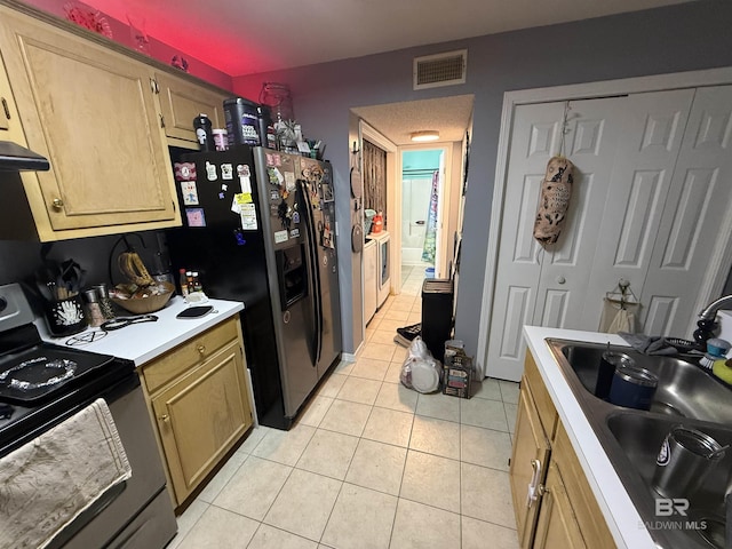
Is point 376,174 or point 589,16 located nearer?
point 589,16

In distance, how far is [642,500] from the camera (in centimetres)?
58

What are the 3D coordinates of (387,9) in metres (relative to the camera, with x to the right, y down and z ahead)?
(0.11, -1.38, 1.51)

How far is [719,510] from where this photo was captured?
2.26 ft

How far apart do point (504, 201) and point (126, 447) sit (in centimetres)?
235

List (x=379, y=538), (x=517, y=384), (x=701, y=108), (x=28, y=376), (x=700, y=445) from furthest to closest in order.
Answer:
(x=517, y=384) → (x=701, y=108) → (x=379, y=538) → (x=28, y=376) → (x=700, y=445)

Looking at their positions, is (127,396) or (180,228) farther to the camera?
(180,228)

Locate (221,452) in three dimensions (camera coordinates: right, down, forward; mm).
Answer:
(-796, 978, 1598)

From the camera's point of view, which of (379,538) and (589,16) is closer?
(379,538)

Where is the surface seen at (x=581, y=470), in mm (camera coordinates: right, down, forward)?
(546, 497, 736)

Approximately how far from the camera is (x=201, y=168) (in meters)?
1.58

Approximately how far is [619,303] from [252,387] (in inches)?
96.3

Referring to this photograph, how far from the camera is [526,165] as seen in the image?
1.90 metres

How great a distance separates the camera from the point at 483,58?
5.86ft

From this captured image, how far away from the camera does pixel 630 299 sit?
1.91 meters

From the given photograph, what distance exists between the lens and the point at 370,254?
3068mm

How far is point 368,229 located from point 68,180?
2.52 meters

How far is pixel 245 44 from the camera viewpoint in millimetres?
1804

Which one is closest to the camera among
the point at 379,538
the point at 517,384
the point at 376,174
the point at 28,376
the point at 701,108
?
the point at 28,376

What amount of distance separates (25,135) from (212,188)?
2.16ft

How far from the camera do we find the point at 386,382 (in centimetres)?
238

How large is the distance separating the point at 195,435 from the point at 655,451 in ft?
5.84

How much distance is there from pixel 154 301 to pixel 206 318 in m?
0.32
